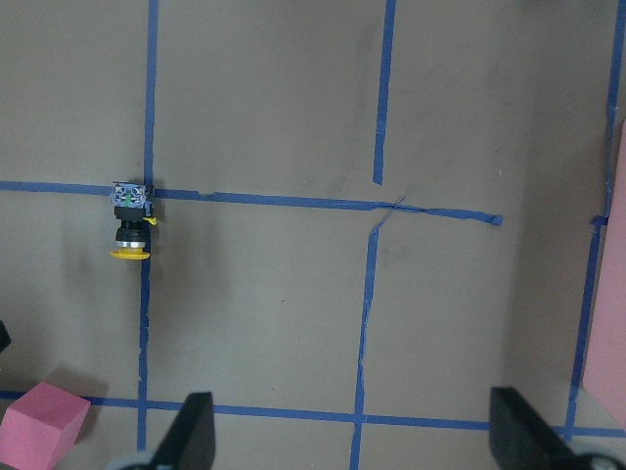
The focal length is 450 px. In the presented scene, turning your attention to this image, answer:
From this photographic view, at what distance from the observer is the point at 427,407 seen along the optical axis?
1.670 ft

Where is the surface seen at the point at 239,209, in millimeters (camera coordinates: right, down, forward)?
(-80, -29, 484)

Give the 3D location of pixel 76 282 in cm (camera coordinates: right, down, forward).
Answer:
(-25.9, 5.0, 49.5)

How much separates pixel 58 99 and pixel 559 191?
0.54 m

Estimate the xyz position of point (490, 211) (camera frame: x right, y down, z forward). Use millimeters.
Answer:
(187, -26, 482)

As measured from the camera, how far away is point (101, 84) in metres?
0.47

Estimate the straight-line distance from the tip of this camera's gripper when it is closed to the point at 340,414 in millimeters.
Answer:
378

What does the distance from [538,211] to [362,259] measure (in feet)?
0.64

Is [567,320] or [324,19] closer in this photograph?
[324,19]

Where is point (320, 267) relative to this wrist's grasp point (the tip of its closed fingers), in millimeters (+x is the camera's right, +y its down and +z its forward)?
(-6, -24, 330)

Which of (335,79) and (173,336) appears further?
(173,336)

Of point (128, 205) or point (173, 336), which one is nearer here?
point (128, 205)

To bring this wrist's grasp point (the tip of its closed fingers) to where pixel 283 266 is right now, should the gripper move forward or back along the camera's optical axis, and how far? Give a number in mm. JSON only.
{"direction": "forward", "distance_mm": 330}

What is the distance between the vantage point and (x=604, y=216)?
1.582 ft

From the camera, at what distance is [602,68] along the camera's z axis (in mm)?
464

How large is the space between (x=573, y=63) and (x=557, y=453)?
470mm

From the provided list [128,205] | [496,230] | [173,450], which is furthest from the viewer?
[496,230]

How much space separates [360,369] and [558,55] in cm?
39.0

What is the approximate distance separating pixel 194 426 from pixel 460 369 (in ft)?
1.44

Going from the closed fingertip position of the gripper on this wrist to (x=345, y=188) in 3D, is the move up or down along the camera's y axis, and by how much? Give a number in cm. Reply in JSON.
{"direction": "up", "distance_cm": 10.9}

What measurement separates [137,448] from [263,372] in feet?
0.56

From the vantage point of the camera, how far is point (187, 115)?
0.47 metres

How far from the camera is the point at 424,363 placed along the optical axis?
503mm

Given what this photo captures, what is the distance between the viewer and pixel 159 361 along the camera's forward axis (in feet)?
1.66

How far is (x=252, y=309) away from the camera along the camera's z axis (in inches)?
19.55

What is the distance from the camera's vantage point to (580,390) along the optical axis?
1.660 feet

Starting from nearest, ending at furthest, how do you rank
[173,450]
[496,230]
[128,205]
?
[173,450]
[128,205]
[496,230]
